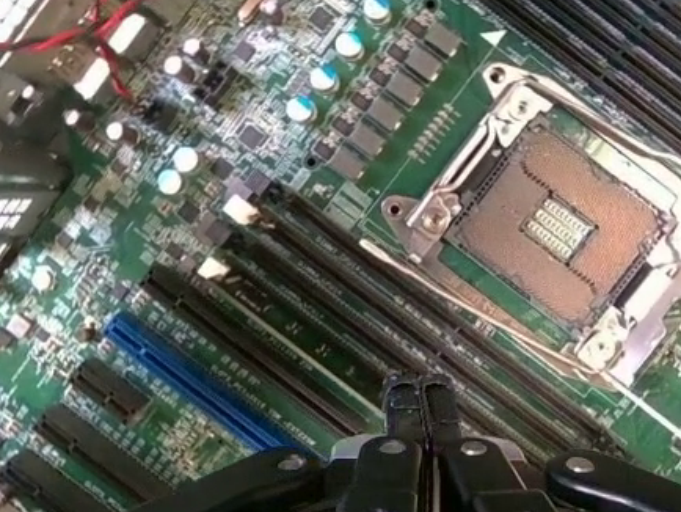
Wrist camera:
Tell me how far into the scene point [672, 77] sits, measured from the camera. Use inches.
Its depth is about 7.7 inches.

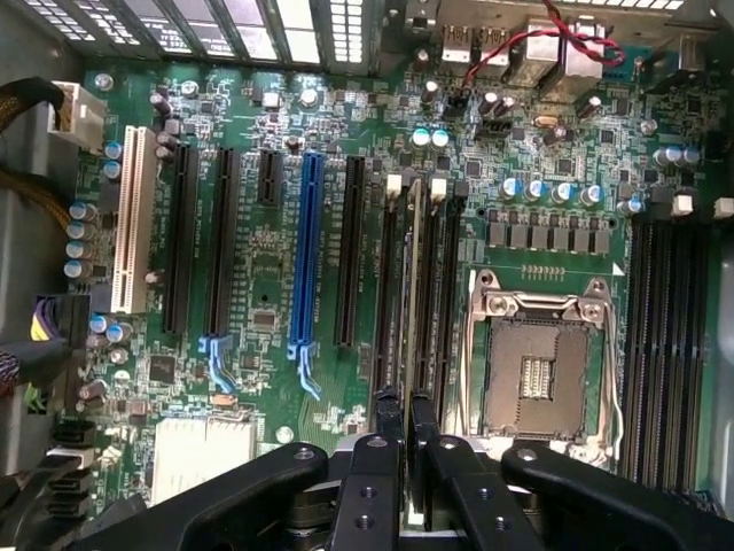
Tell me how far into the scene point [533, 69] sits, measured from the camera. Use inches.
Its depth is about 8.1 inches.

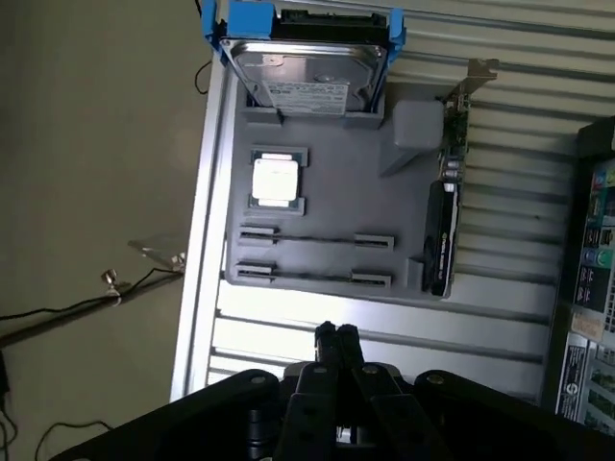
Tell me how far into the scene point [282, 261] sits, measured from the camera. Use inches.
Its depth is about 14.5 inches.

